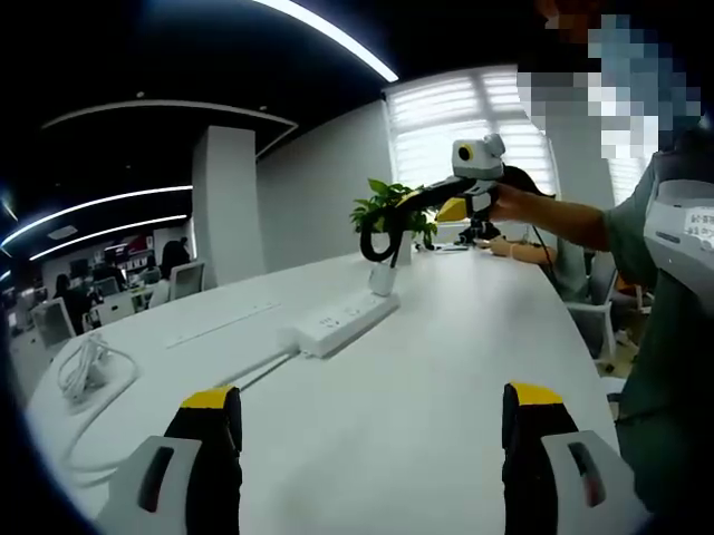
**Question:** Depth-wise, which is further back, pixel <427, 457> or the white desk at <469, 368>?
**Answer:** the white desk at <469, 368>

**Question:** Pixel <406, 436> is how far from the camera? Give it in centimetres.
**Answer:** 13.7 centimetres

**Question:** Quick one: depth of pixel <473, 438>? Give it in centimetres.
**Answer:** 12.1 centimetres

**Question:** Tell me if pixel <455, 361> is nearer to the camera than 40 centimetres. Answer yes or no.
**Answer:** yes

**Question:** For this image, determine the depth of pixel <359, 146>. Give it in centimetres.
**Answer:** 247.7 centimetres

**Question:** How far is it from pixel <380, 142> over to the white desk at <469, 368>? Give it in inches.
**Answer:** 105.9 inches

